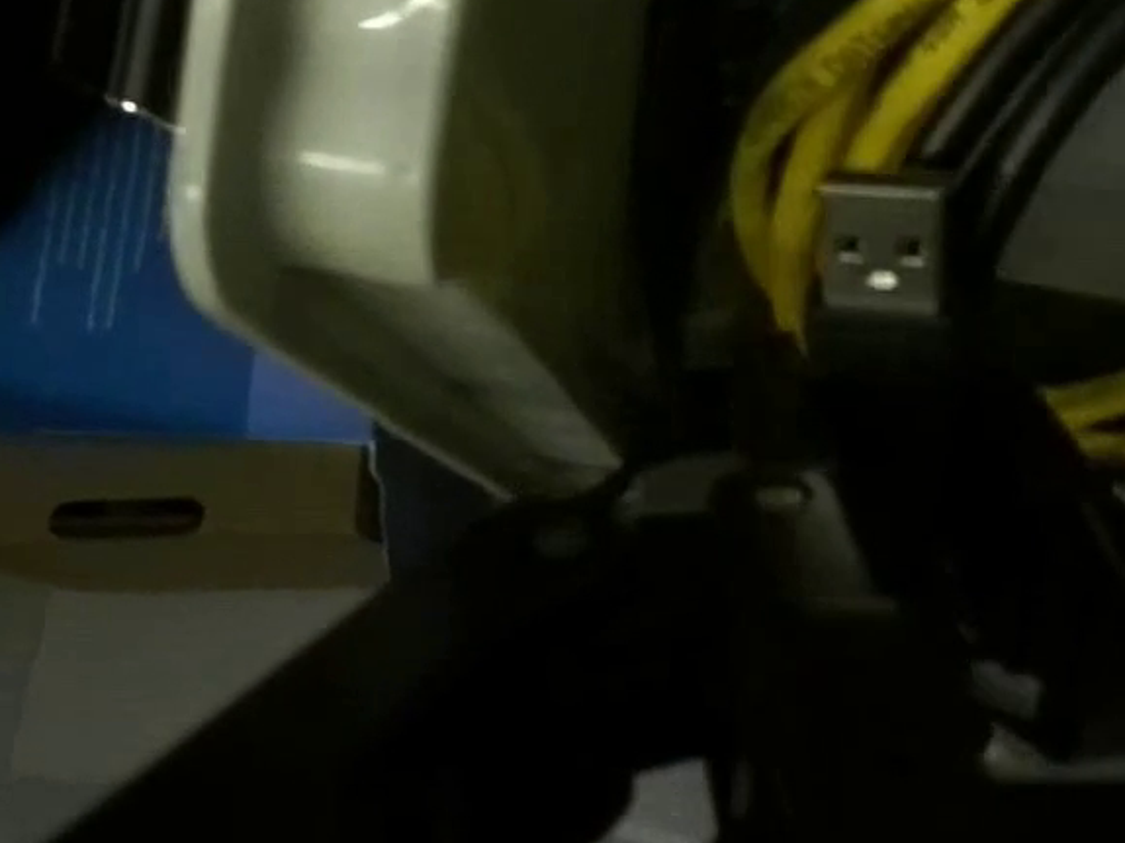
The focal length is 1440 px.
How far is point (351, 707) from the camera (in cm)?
9.7
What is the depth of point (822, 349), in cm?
15.6
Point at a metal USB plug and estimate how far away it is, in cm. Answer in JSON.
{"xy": [883, 245], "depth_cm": 15.4}
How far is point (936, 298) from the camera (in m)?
0.153
